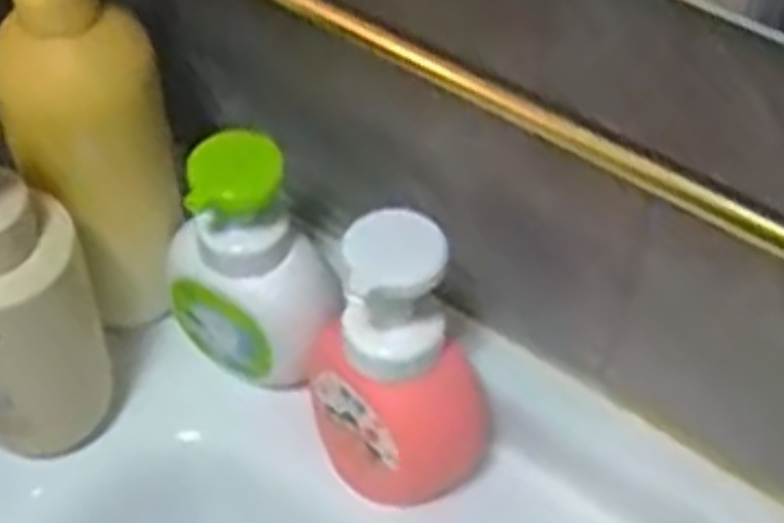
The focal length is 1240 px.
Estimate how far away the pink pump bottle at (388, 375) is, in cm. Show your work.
Endpoints: (356, 219), (425, 503)
True size ≈ 13.3 cm
Size in pixels = √((425 − 356)² + (503 − 219)²) = 292 px
Distance = focal length × true size ÷ size in pixels = 1240 × 13.3 ÷ 292 = 56.5 cm
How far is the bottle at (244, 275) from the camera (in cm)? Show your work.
Endpoints: (194, 147), (298, 387)
True size ≈ 12.6 cm
Size in pixels = √((298 − 194)² + (387 − 147)²) = 262 px
Distance = focal length × true size ÷ size in pixels = 1240 × 12.6 ÷ 262 = 59.6 cm
